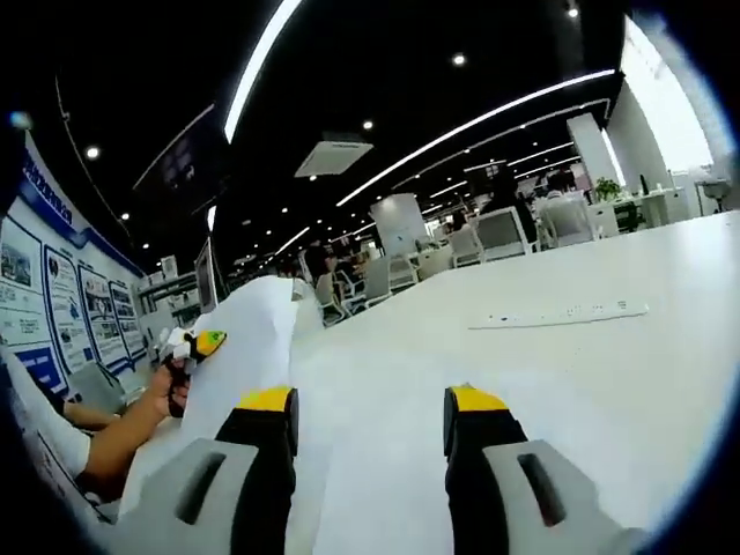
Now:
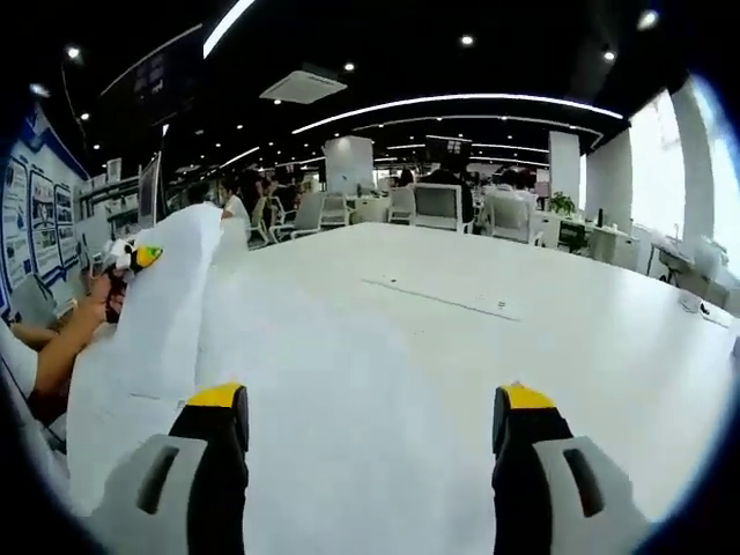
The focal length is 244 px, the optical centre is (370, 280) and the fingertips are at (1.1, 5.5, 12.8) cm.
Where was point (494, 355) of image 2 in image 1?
[643, 359]
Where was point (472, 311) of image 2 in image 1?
[595, 323]
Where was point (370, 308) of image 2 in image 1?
[492, 355]
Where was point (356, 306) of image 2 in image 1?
[475, 358]
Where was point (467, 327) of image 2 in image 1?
[604, 341]
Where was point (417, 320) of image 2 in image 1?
[551, 353]
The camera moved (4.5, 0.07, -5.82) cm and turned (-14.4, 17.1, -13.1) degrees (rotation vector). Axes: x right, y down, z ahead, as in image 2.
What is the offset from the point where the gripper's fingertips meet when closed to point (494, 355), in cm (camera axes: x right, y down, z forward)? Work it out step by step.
Match in image 1: (643, 359)
Lens distortion: too large to triangulate
Depth by eye ≈ 24.1 cm
Right of the camera ≈ 14.0 cm
Down from the camera ≈ 8.5 cm
Offset = (right, down, depth) - fingertips = (14.0, 8.5, 24.1) - (1.1, 5.5, 12.8) = (12.9, 3.0, 11.3) cm
Between the fingers? no
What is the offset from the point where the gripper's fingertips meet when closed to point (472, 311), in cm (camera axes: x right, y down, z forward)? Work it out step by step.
Match in image 1: (595, 323)
Lens distortion: too large to triangulate
Depth by eye ≈ 33.8 cm
Right of the camera ≈ 15.1 cm
Down from the camera ≈ 4.6 cm
Offset = (right, down, depth) - fingertips = (15.1, 4.6, 33.8) - (1.1, 5.5, 12.8) = (14.0, -0.9, 21.0) cm
Between the fingers? no
